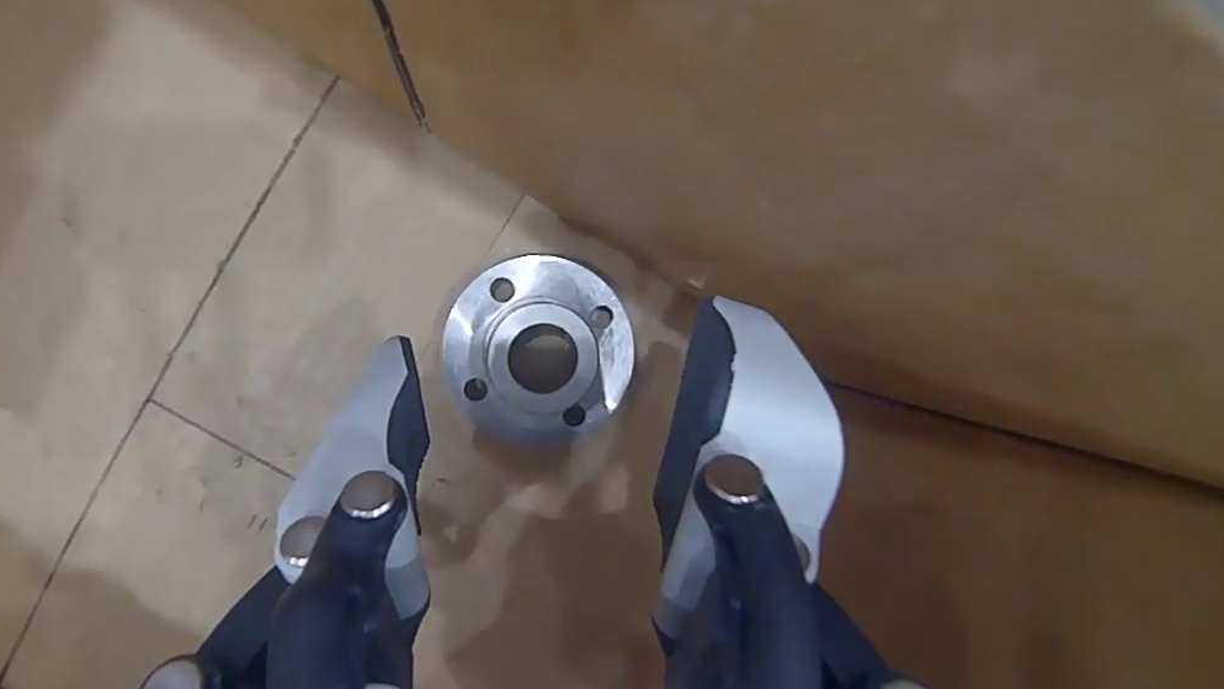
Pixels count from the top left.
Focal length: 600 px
**Do you know how wide the round metal flange is? (Unit: inches)**
2

